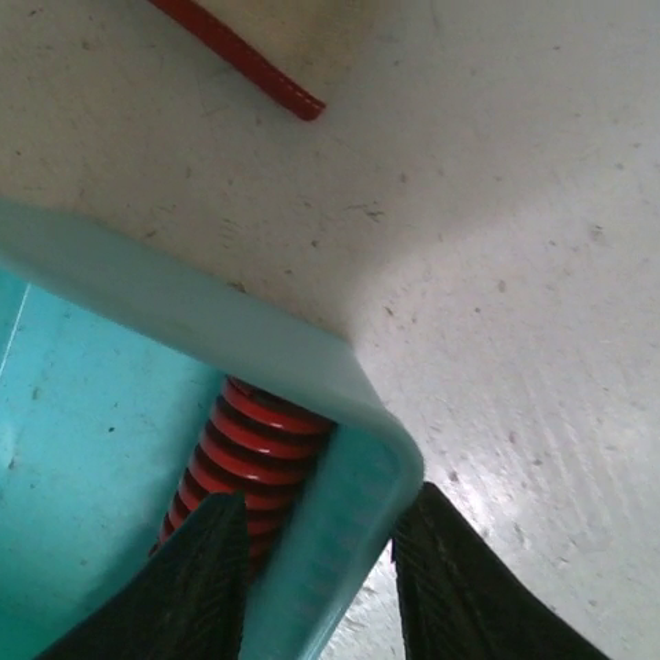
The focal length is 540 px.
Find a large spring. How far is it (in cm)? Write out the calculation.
Position in the image: (260, 457)
Opposite edges: (191, 458), (295, 505)
Size in pixels = √((295 - 191)² + (505 - 458)²) = 114 px
True size ≈ 2.7 cm
Distance = focal length · true size / size in pixels = 540 · 2.7 / 114 = 12.8 cm
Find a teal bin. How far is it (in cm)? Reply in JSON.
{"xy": [33, 454], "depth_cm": 15.8}
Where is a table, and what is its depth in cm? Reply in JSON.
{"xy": [583, 275], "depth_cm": 13.9}
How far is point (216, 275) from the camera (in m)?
0.145
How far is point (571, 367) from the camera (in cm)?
14.5
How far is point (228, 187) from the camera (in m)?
0.141
